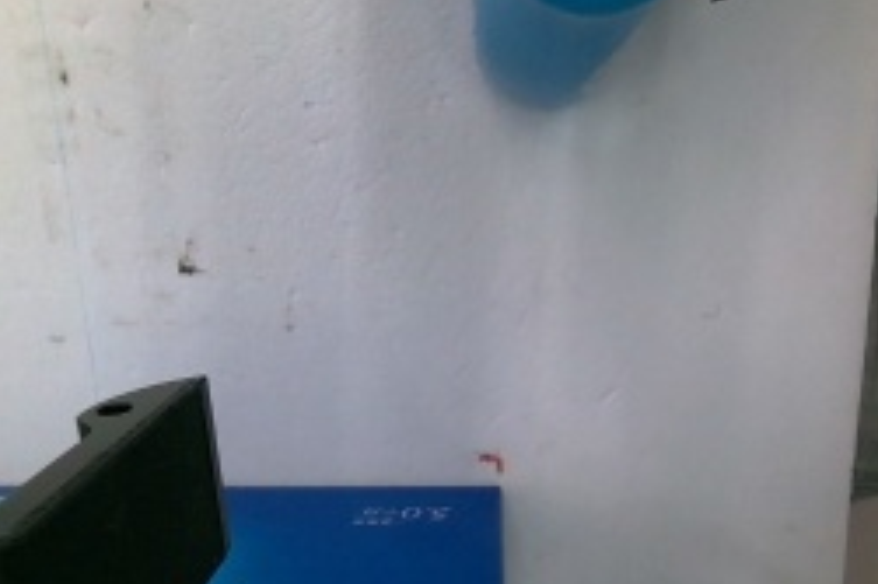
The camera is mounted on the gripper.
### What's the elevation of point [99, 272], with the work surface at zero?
0.0 inches

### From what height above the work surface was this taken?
11.2 inches

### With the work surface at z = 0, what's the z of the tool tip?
7.0 inches

